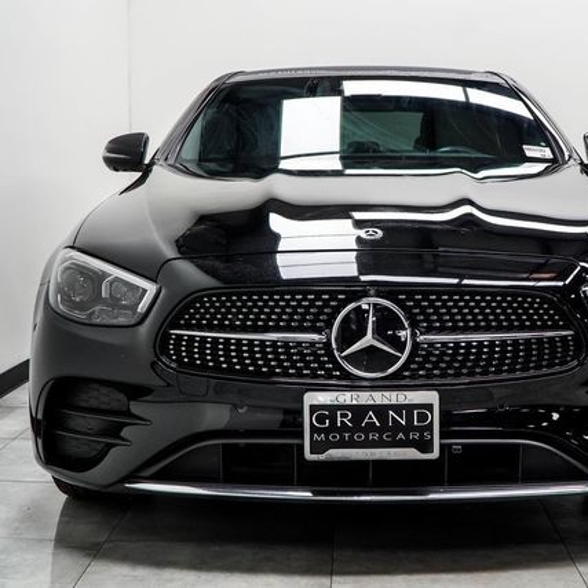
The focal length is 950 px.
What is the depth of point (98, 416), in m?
2.38
